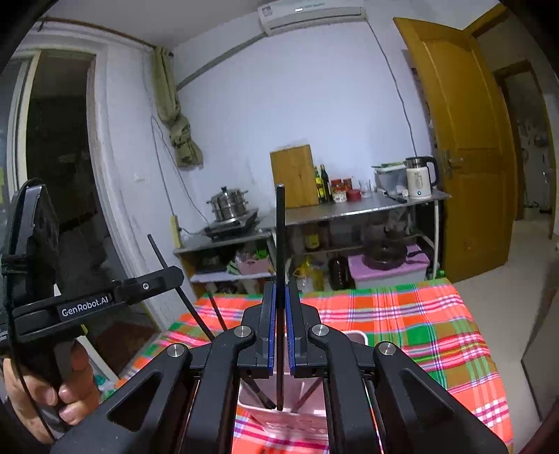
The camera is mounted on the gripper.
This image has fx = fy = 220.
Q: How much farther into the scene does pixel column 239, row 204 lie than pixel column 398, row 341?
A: 1119 millimeters
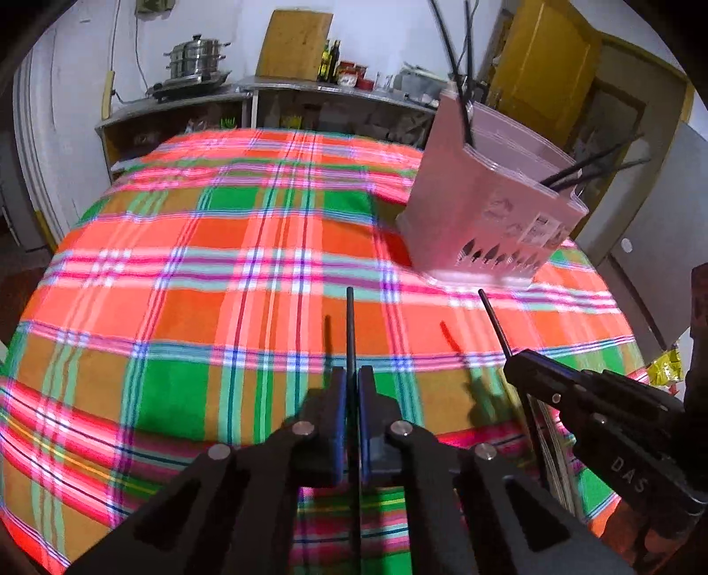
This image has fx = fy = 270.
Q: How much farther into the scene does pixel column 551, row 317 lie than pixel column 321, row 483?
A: 157 millimeters
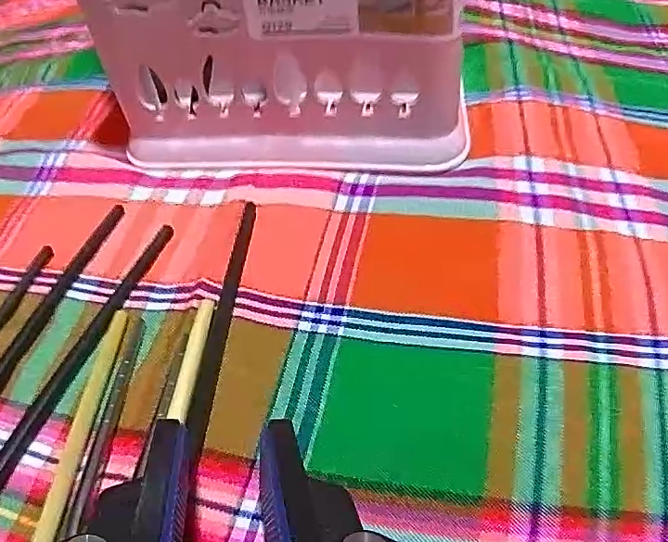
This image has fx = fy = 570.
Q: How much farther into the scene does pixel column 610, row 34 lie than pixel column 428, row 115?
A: 87 millimeters
